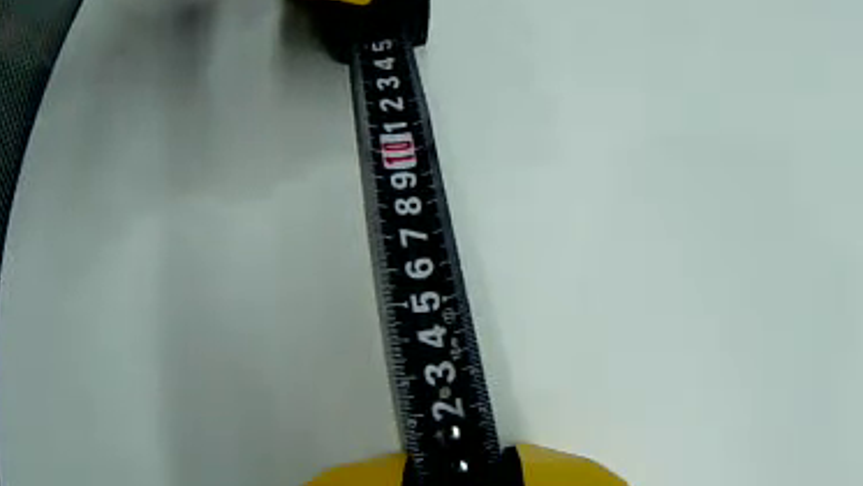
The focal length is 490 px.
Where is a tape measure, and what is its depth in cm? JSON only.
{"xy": [447, 424], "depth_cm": 11.1}
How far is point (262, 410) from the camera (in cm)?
13.2
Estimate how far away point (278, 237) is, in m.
0.15
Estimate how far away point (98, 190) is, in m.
0.17
